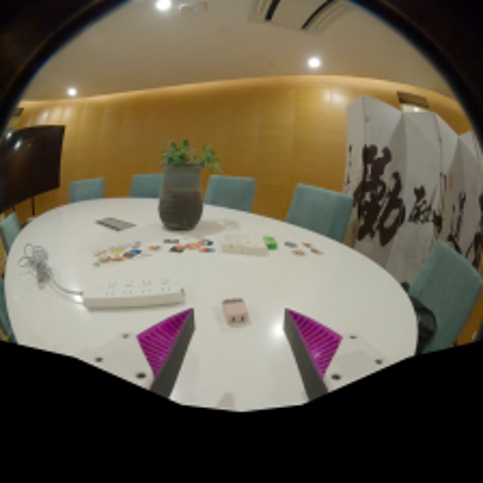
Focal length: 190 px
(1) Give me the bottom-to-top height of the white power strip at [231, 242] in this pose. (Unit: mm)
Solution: 30
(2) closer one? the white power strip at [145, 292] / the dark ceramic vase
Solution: white power strip
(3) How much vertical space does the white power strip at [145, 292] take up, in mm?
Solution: 34
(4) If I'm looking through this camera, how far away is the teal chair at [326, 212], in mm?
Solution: 1225
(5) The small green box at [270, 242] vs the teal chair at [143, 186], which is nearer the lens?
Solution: small green box
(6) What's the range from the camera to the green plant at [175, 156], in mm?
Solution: 642
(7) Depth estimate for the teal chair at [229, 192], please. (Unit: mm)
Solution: 1659
